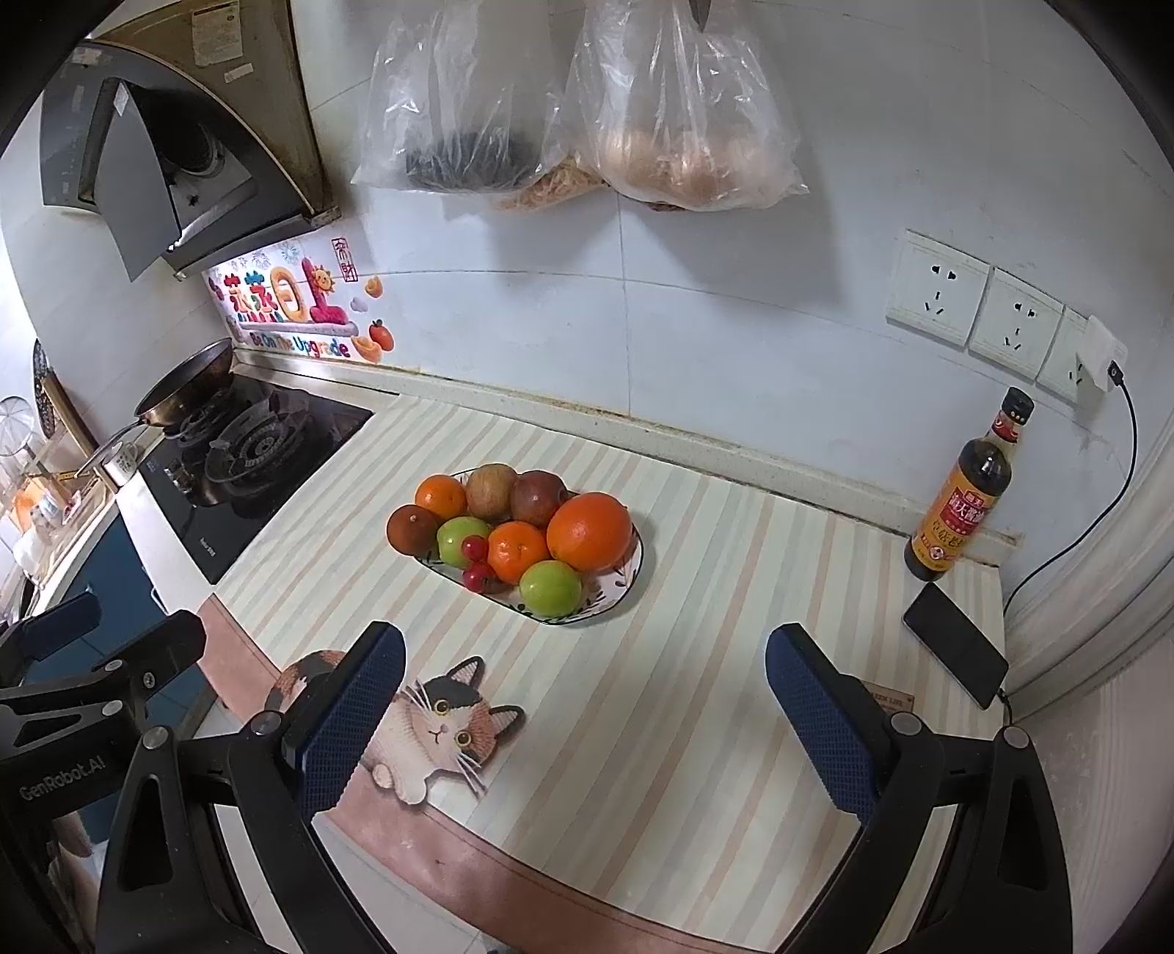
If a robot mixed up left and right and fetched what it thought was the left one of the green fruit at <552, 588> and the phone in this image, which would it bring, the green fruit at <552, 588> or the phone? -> The phone.
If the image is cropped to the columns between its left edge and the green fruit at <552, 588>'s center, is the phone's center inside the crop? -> No.
